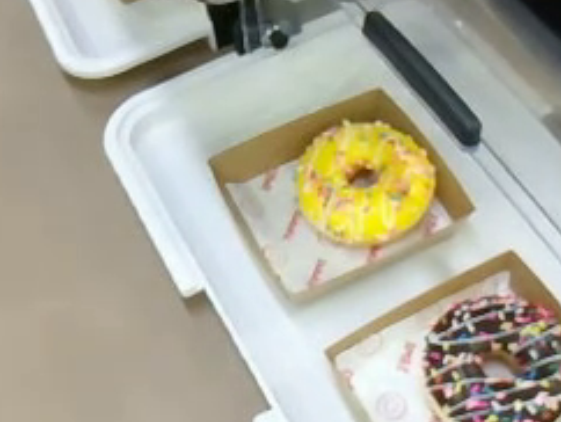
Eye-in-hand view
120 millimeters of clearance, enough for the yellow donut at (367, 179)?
Yes
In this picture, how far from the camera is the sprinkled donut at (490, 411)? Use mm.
463 millimeters
